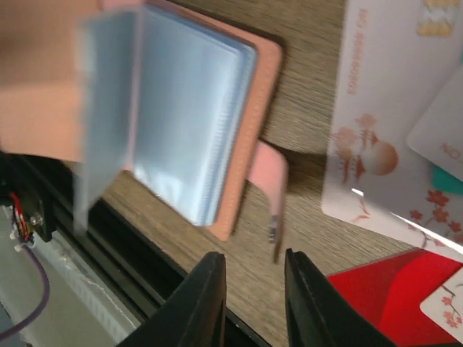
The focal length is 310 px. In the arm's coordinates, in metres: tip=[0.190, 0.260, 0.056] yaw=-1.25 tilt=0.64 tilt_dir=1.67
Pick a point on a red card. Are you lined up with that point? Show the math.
Red card: at (386, 290)
Where the gripper would land if lowered straight down: (317, 213)
Error right in the image ≈ 0.031 m
Error up in the image ≈ -0.025 m
Image right, in the arm's axes = (cos(yaw), sin(yaw)) = (cos(-1.25), sin(-1.25)) = (0.315, -0.949)
Image up, in the arm's axes = (-sin(yaw), cos(yaw)) = (0.949, 0.315)
Move = error right * image right + error up * image up = 0.031 * (0.315, -0.949) + (-0.025) * (0.949, 0.315) = (-0.014, -0.037) m
Goal = tip + move = (0.190, 0.260) + (-0.014, -0.037) = (0.176, 0.223) m
Distance to move = sqrt((-0.014)^2 + (-0.037)^2) = 0.040 m
Lined up (within 0.02 m)? 0.040 >= 0.02, so no
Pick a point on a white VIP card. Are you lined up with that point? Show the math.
White VIP card: at (403, 39)
Where the gripper would land if lowered straight down: (317, 213)
Error right in the image ≈ 0.026 m
Error up in the image ≈ 0.067 m
Image right, in the arm's axes = (cos(yaw), sin(yaw)) = (cos(-1.25), sin(-1.25)) = (0.315, -0.949)
Image up, in the arm's axes = (-sin(yaw), cos(yaw)) = (0.949, 0.315)
Move = error right * image right + error up * image up = 0.026 * (0.315, -0.949) + 0.067 * (0.949, 0.315) = (0.072, -0.004) m
Goal = tip + move = (0.190, 0.260) + (0.072, -0.004) = (0.262, 0.256) m
Distance to move = sqrt(0.072^2 + (-0.004)^2) = 0.072 m
Lined up (within 0.02 m)? 0.072 >= 0.02, so no
